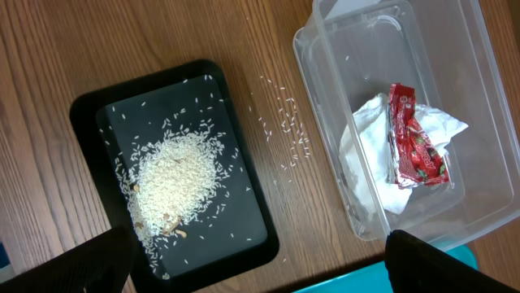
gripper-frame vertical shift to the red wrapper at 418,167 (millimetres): 99 down
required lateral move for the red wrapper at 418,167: right
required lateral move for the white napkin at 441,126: right
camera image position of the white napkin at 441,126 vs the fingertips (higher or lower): higher
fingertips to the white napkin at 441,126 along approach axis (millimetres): 255
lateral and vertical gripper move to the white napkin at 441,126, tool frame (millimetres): 240 right; 56 down
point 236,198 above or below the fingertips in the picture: above
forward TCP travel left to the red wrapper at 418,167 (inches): 8.7
